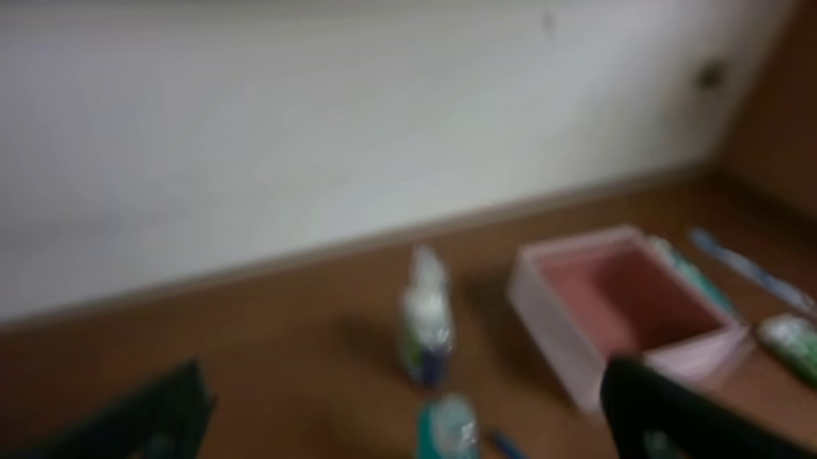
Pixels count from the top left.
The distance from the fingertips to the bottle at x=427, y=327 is 14.3 inches.
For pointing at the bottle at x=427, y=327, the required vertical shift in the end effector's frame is down.
